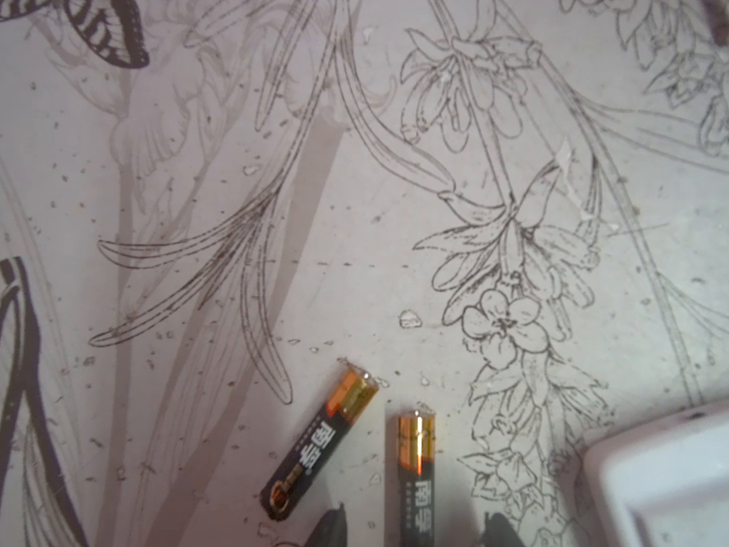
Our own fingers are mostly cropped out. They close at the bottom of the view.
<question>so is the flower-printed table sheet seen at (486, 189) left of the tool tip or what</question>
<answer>no</answer>
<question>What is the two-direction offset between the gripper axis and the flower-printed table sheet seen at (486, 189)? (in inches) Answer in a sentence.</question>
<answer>The alignment correction needed for the flower-printed table sheet seen at (486, 189) in the end effector's frame is 0.9 in right and 2.7 in up.</answer>
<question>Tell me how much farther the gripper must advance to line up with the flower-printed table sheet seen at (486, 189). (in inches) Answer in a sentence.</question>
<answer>The flower-printed table sheet seen at (486, 189) lies ahead of the gripper tips, along the gripper axis, by 2.2 in.</answer>
